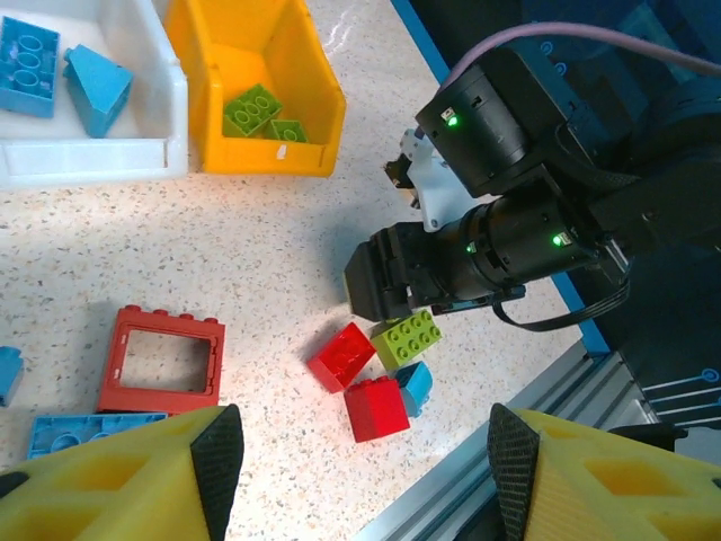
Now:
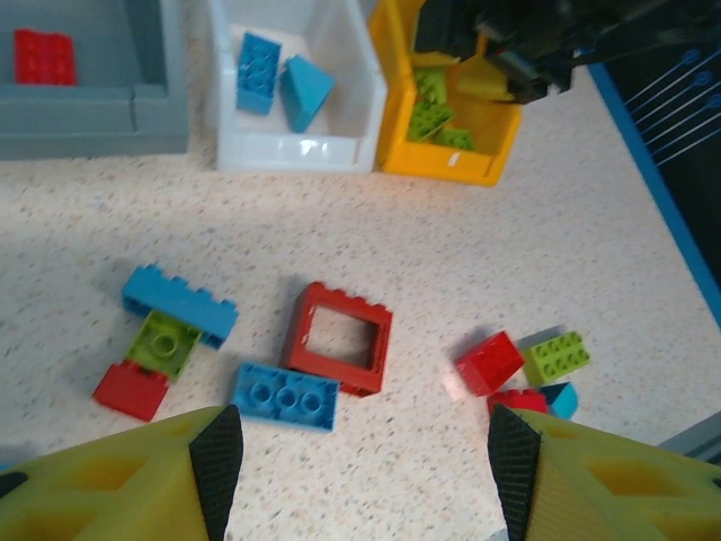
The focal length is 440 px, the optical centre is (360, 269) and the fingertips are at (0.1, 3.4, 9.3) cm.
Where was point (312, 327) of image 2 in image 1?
[128, 357]
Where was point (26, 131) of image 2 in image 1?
out of view
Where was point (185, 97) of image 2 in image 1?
out of view
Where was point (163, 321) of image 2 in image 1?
out of view
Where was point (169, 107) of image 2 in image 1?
out of view
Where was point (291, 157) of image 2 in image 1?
[82, 166]
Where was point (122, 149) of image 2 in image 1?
out of view
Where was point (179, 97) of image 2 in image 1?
out of view
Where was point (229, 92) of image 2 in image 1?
out of view
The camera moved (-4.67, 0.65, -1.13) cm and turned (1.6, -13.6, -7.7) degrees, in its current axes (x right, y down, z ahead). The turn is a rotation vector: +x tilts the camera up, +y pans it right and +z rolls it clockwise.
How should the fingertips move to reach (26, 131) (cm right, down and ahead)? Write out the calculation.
Match in image 1: out of view, so can't triangulate
Depth ≈ 23.6 cm
Right of the camera ≈ -18.2 cm
Down from the camera ≈ -7.5 cm
Offset = (right, down, depth) - fingertips = (-18.2, -7.5, 23.6) - (0.1, 3.4, 9.3) = (-18.3, -10.9, 14.3) cm
Between the fingers? no
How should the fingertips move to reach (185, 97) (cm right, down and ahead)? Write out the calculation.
Match in image 1: out of view, so can't triangulate
Depth ≈ 26.6 cm
Right of the camera ≈ -10.7 cm
Down from the camera ≈ -10.5 cm
Offset = (right, down, depth) - fingertips = (-10.7, -10.5, 26.6) - (0.1, 3.4, 9.3) = (-10.8, -13.9, 17.3) cm
Between the fingers? no
